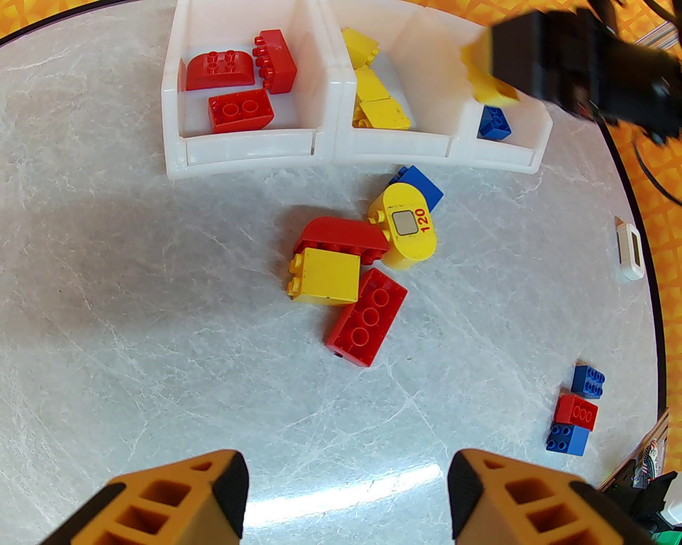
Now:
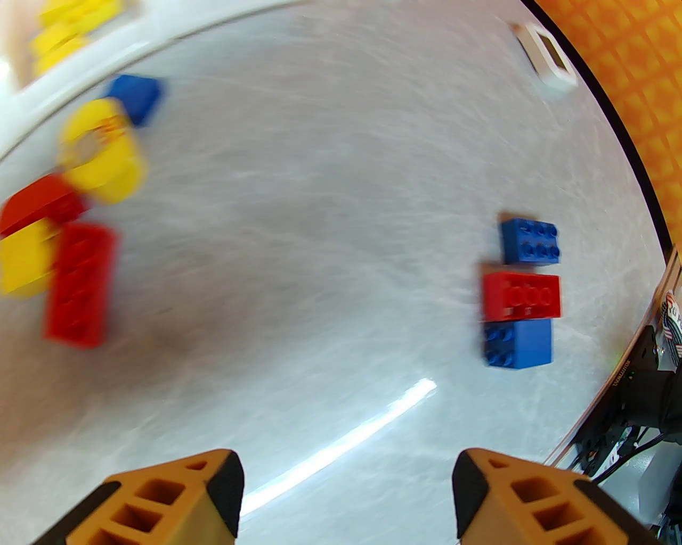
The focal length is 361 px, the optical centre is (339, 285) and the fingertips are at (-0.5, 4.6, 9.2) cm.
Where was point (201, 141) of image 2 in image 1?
[452, 253]
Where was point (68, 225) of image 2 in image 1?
[373, 271]
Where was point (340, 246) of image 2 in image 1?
[506, 355]
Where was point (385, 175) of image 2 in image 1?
[535, 319]
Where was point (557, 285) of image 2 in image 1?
[596, 412]
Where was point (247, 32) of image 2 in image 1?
[485, 179]
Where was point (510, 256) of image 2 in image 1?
[577, 387]
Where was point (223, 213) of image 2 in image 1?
[457, 310]
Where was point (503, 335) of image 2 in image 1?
[565, 431]
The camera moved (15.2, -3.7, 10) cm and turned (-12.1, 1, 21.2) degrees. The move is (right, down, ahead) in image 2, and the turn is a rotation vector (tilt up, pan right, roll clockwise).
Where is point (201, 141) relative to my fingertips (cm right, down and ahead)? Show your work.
Same point in image 1: (452, 253)
Lens distortion: too large to triangulate
Depth by eye ≈ 19.3 cm
Right of the camera ≈ -8.4 cm
Down from the camera ≈ -8.8 cm
Offset = (right, down, depth) − fingertips = (-8.4, -8.8, 19.3) − (-0.5, 4.6, 9.2) = (-7.9, -13.4, 10.1) cm
Between the fingers? no
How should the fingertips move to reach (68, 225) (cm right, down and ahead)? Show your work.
Same point in image 1: (373, 271)
Lens distortion: too large to triangulate
Depth by eye ≈ 14.6 cm
Right of the camera ≈ -14.5 cm
Down from the camera ≈ -3.2 cm
Offset = (right, down, depth) − fingertips = (-14.5, -3.2, 14.6) − (-0.5, 4.6, 9.2) = (-14.0, -7.8, 5.4) cm
Between the fingers? no
